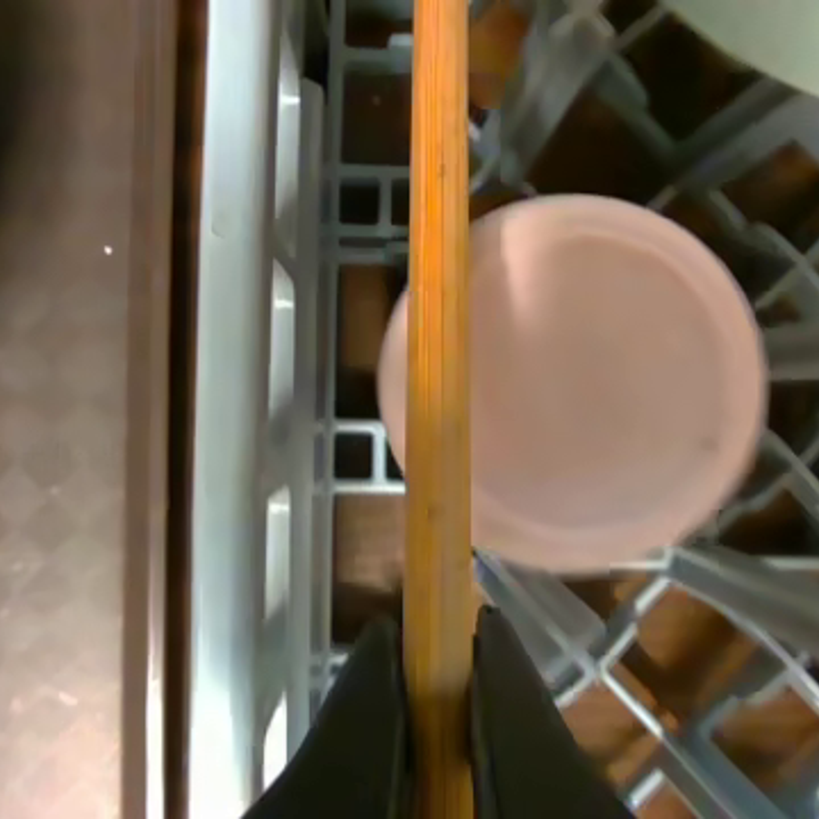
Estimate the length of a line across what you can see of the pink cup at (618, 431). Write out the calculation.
Physical size ≈ 5.2 cm
Endpoints: (615, 200), (620, 559)
Size in the image = sqrt((620 - 615)^2 + (559 - 200)^2) = 359 px
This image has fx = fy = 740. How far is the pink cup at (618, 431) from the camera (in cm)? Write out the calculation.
Distance from the camera = focal length * physical size / size in the image = 740 * 5.2 / 359 = 10.7 cm
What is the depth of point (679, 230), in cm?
10.6
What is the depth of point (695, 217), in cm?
20.7
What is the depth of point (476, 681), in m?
0.074
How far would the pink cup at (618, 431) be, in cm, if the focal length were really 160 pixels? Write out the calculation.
Distance from the camera = focal length * physical size / size in the image = 160 * 5.2 / 359 = 2.3 cm
